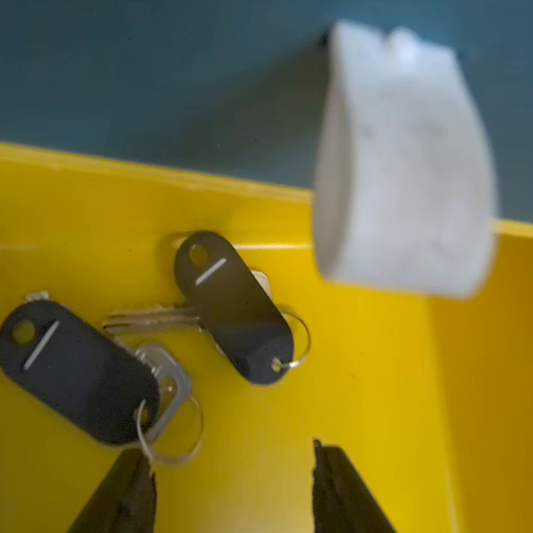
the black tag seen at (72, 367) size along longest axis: 2 inches
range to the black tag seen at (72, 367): 5 inches
